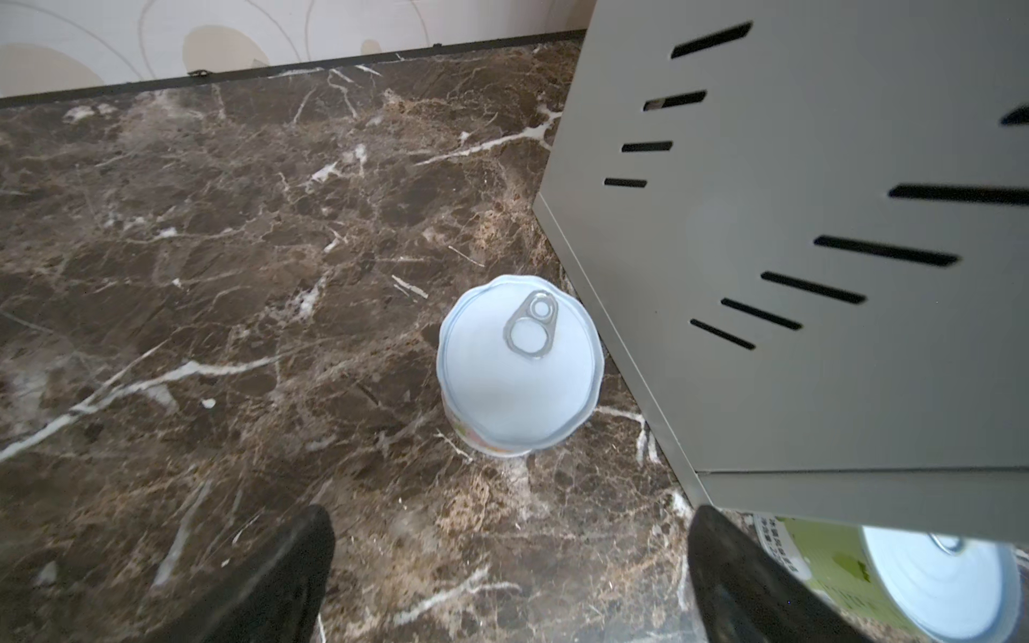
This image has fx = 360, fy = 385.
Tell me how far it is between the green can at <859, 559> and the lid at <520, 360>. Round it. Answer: 17 cm.
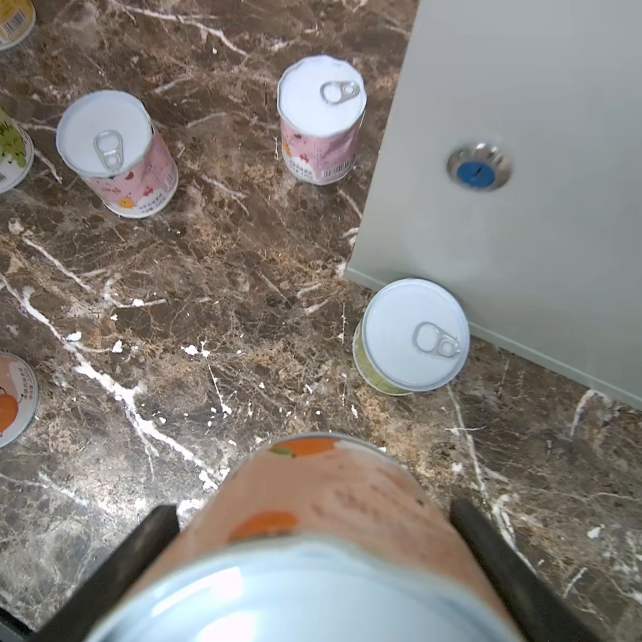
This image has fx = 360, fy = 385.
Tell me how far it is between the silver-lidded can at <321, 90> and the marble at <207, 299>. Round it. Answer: 19 cm.
